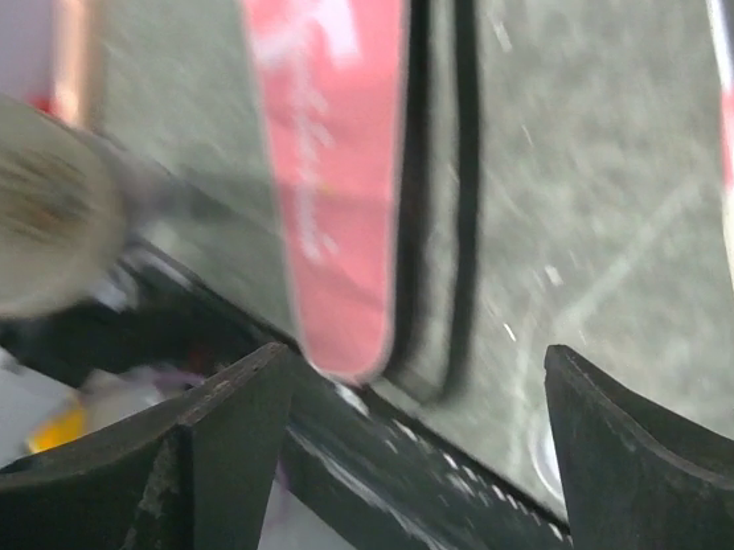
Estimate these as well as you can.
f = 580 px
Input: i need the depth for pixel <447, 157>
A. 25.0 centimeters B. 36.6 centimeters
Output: B
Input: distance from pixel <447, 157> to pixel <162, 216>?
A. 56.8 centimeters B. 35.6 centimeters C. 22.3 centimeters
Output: B
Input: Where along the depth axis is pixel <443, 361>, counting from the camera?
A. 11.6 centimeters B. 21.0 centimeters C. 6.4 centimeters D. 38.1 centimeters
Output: D
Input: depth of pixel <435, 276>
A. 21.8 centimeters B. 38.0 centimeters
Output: B
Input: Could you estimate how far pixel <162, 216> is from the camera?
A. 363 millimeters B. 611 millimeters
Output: B
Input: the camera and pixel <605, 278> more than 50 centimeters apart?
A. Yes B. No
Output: B
